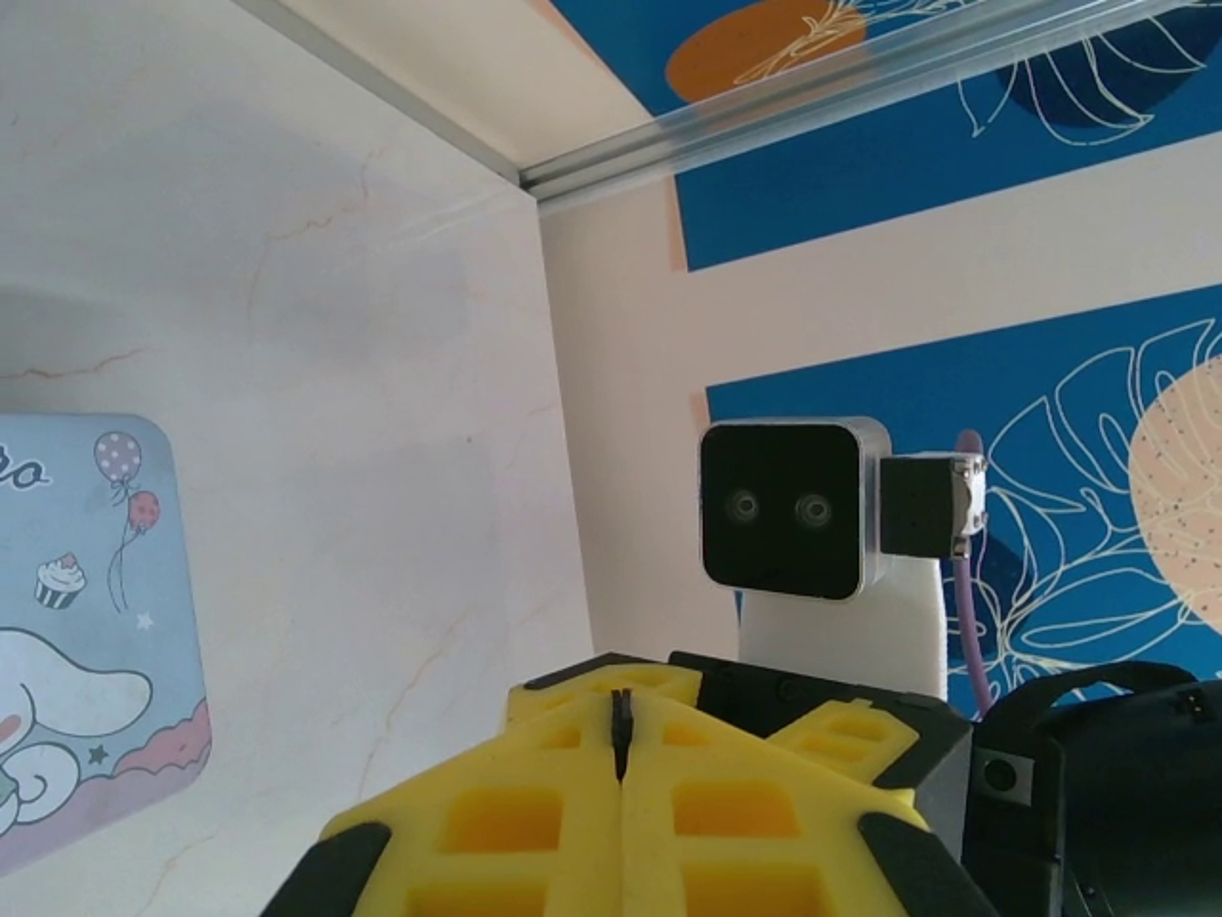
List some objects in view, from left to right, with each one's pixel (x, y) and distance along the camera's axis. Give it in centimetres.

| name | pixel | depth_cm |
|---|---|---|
| blue cartoon mat | [104, 715] | 23.3 |
| blue cartoon mat | [1102, 430] | 57.3 |
| blue cartoon mat | [1150, 85] | 56.5 |

